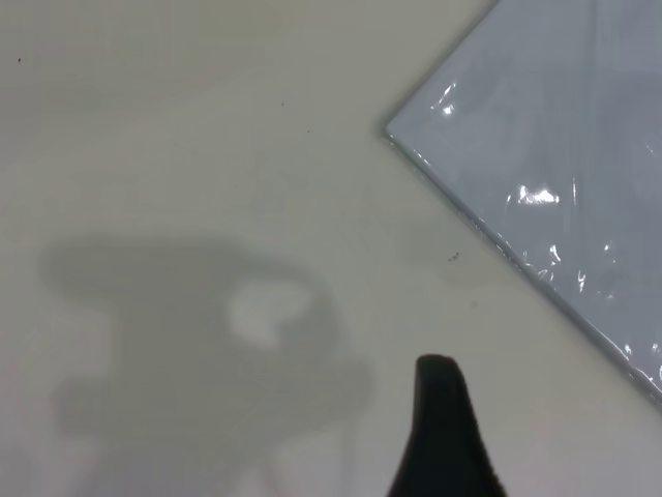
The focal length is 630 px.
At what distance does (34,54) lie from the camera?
12.63 inches

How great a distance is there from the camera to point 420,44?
1.185 ft

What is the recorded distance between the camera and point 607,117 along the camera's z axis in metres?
0.364

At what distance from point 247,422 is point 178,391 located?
0.040m

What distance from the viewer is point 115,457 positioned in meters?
0.320

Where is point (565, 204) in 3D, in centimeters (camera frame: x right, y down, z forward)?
(12.7, -2.9, 35.7)

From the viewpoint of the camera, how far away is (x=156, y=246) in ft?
1.080

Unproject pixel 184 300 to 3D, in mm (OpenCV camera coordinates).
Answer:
(-80, 23, 332)

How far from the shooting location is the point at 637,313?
1.185ft

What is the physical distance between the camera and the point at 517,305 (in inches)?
14.61

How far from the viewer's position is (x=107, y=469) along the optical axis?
0.318 metres

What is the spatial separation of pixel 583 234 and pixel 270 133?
183mm

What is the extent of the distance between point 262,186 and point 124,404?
13.2 centimetres

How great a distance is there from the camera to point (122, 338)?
1.063 ft

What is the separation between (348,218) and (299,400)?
0.103 metres

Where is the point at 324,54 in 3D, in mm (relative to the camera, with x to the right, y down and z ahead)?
(-8, -112, 352)

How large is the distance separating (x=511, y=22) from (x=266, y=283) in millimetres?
200

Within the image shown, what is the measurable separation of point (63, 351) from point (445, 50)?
261mm
